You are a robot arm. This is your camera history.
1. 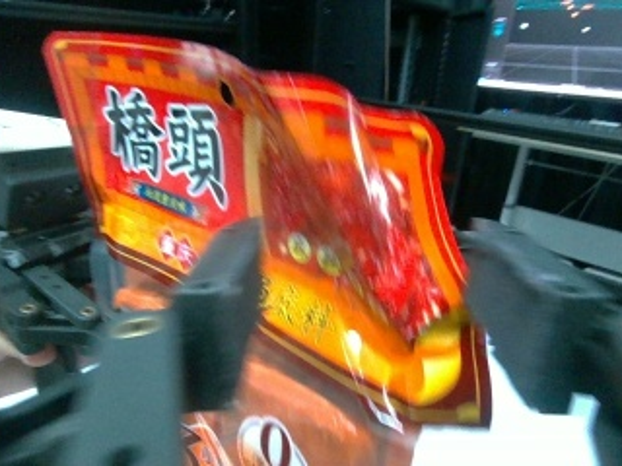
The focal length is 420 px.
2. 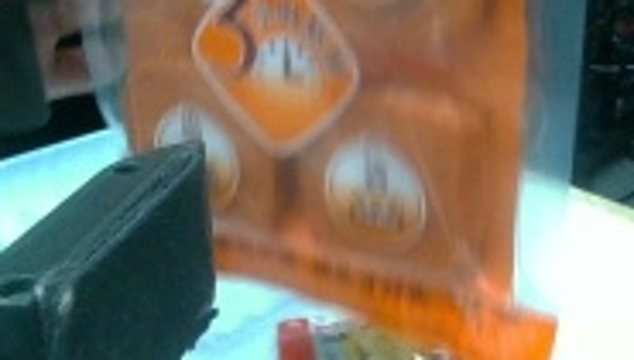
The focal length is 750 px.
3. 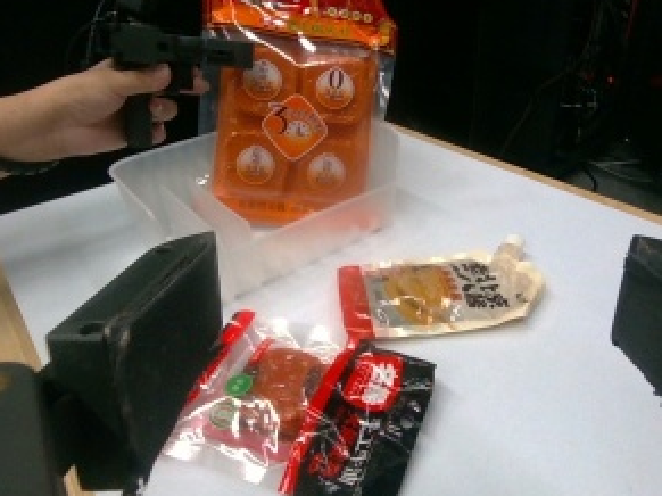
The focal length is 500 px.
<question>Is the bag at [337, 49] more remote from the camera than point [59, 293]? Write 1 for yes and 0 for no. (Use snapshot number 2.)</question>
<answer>1</answer>
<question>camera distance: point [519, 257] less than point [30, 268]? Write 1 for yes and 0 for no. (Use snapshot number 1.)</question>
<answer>1</answer>
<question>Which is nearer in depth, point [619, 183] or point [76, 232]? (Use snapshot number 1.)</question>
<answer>point [76, 232]</answer>
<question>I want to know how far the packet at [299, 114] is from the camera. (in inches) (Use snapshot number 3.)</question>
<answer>18.5</answer>
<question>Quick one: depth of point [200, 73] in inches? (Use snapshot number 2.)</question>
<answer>9.9</answer>
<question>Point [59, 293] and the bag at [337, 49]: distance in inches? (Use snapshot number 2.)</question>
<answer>6.4</answer>
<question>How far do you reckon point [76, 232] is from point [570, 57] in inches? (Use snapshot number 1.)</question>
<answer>66.4</answer>
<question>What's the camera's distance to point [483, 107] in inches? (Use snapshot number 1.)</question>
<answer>64.6</answer>
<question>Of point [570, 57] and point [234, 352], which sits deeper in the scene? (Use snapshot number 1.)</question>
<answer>point [570, 57]</answer>
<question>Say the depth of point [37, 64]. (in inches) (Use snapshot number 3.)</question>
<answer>44.5</answer>
